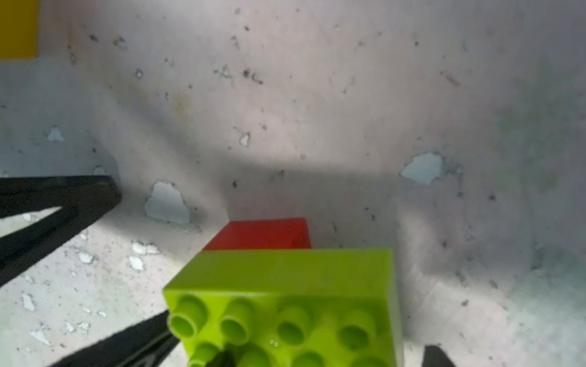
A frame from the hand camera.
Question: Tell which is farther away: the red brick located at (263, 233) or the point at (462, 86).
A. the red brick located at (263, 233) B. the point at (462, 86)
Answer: A.

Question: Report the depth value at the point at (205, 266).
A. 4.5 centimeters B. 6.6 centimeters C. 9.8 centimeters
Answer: C.

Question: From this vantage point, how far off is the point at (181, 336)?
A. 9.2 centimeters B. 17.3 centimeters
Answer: A.

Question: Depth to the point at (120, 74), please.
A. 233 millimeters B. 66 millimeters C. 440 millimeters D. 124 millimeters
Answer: D.

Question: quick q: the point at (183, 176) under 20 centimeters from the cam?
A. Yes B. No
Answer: A.

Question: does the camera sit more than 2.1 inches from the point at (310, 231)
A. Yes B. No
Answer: A.

